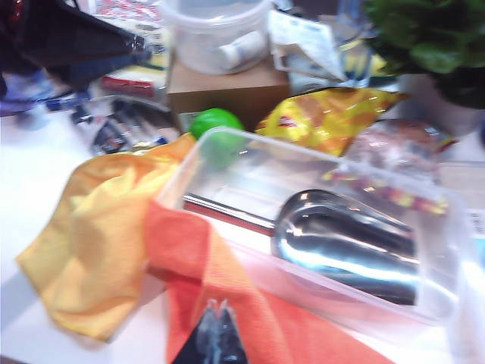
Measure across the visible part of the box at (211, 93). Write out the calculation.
Physical size: about 17.1 cm
Endpoints: (167, 93), (289, 94)
Apparent size = sqrt((289 - 167)^2 + (94 - 93)^2) = 122 px
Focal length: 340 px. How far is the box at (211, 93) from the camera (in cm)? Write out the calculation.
Distance from the camera = focal length * physical size / apparent size = 340 * 17.1 / 122 = 47.7 cm
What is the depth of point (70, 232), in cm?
41.8
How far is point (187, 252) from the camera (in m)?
0.328
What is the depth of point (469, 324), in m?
0.340
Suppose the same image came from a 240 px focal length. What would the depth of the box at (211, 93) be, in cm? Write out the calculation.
Distance from the camera = focal length * physical size / apparent size = 240 * 17.1 / 122 = 33.6 cm
